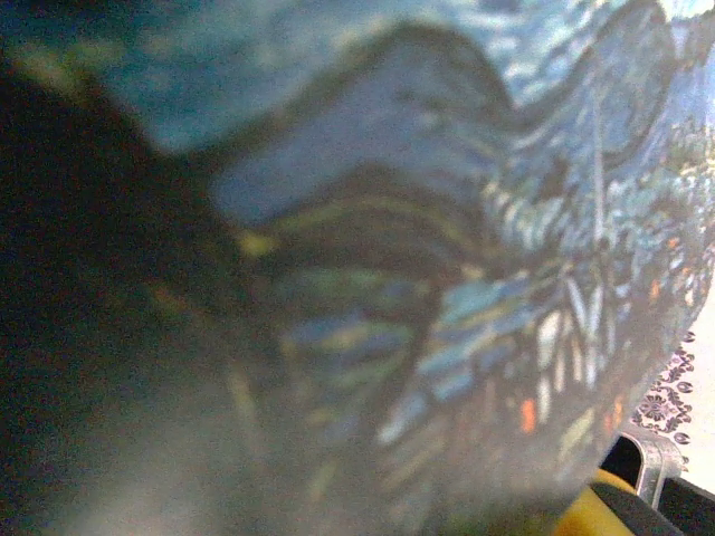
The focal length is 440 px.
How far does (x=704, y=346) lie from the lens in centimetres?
51.1

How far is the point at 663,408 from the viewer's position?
20.71 inches

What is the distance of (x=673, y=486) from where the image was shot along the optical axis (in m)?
0.13

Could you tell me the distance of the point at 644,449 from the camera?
0.439 ft

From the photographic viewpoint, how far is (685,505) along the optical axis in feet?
0.42
